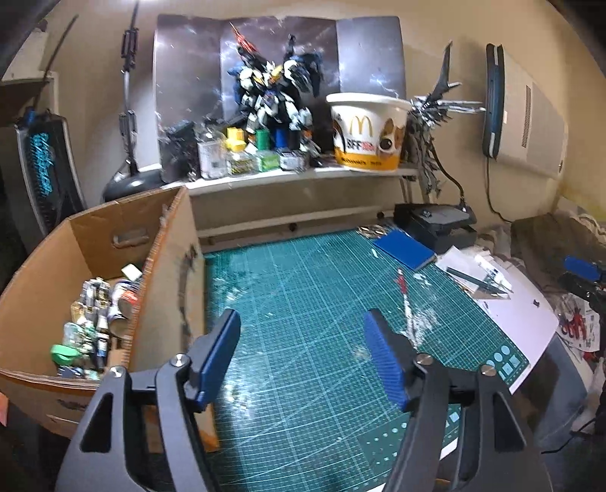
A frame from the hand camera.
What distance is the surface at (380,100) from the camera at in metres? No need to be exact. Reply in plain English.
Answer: It's 0.31 metres away.
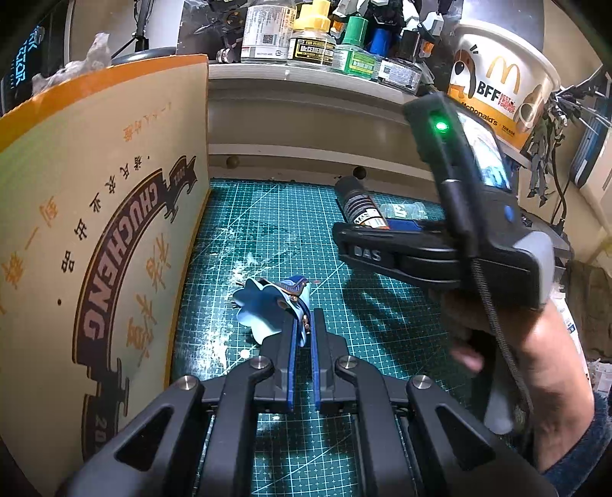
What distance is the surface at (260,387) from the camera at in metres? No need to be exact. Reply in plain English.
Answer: It's 0.07 metres away.
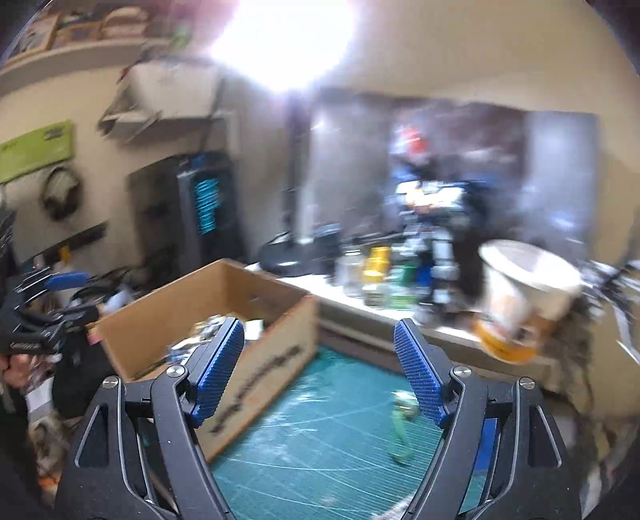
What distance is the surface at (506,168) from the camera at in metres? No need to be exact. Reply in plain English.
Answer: It's 0.34 metres away.
